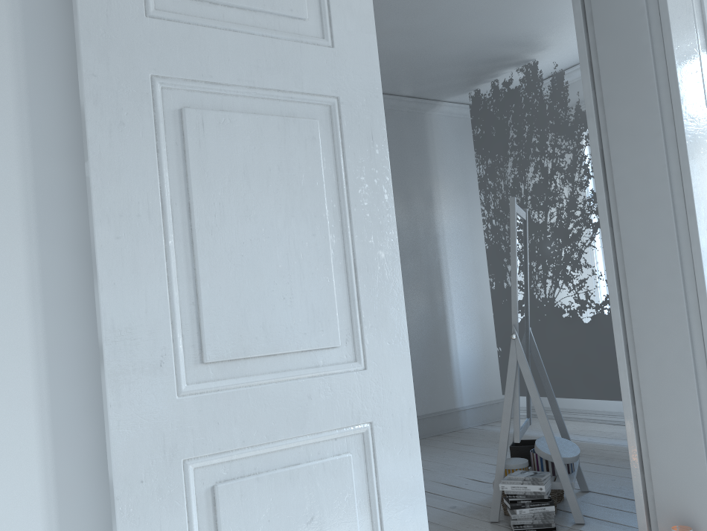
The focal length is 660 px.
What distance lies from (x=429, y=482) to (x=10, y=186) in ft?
10.7

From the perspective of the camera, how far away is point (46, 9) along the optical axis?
1.23m

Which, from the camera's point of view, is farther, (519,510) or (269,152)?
(519,510)

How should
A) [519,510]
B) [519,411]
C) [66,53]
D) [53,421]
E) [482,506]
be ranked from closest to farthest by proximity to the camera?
[53,421] < [66,53] < [519,510] < [519,411] < [482,506]

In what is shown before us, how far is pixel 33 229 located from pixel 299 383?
58 centimetres

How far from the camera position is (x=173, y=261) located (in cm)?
122

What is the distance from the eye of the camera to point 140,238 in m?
1.19

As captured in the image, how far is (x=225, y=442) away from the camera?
48.5 inches

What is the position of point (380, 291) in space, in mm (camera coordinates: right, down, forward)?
(60, 58, 1472)

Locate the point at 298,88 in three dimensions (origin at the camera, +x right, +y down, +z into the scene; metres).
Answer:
(-0.12, -0.38, 1.42)

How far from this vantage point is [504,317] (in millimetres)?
5389

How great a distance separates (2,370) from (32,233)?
0.80 ft

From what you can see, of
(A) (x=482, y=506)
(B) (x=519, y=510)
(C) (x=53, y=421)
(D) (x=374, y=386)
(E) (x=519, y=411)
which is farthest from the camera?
(A) (x=482, y=506)

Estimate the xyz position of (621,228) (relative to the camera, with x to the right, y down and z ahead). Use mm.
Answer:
(995, -138, 2469)

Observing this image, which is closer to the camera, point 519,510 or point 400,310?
point 400,310

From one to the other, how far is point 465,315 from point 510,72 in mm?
2030

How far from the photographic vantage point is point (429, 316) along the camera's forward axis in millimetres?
5525

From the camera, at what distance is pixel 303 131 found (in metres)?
1.41

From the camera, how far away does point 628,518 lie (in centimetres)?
292

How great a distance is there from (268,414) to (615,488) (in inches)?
107

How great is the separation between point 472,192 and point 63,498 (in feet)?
17.1

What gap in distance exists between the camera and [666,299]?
7.65 feet

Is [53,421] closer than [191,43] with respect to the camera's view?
Yes
